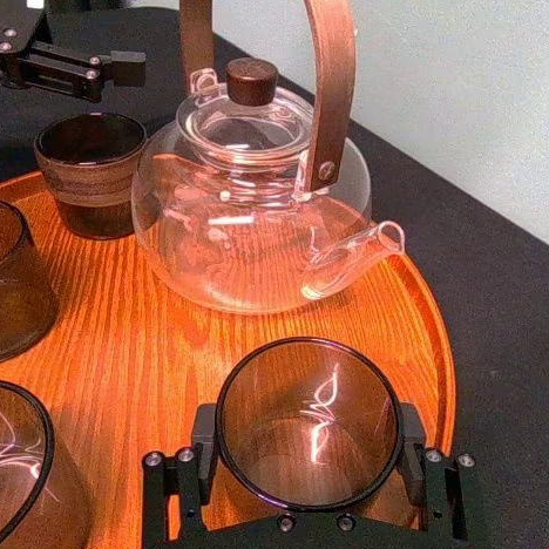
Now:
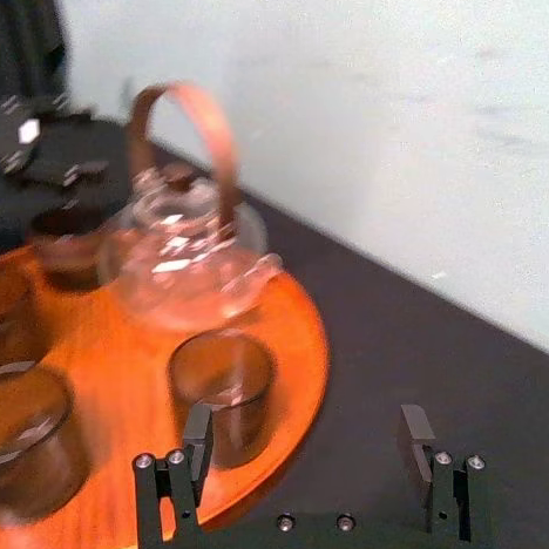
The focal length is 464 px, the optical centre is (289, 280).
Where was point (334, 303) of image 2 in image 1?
[456, 285]
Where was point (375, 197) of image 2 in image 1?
[525, 133]
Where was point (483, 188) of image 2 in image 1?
out of view
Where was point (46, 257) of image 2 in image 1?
[61, 184]
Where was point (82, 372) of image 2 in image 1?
[98, 361]
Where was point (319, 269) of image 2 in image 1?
[432, 230]
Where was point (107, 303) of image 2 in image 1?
[142, 255]
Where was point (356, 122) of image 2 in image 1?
[517, 14]
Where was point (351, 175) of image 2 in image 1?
[491, 98]
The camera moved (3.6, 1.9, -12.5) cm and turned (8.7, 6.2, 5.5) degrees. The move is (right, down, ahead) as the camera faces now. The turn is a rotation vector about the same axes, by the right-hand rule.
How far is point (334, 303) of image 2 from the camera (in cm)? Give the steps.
In image 1: (456, 285)
Lens distortion: small
With the camera's turn undone = (456, 285) rotated by (-8.7, -6.2, -5.5) degrees = (406, 341)
Disparity in x = 406 - 334 = 72 px
Pixels from centre = 406 - 289 = 117 px
Depth = (focal length * move right - pixels from centre * move ahead) / disparity = (464 * 3.6 - 117 * (-12.5)) / 72 = (1670.4 - (-1462.5)) / 72 = 3132.9 / 72 = 43.5 cm
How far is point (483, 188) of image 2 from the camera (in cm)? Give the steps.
In image 1: out of view, so can't triangulate
Depth by eye: about 40.3 cm
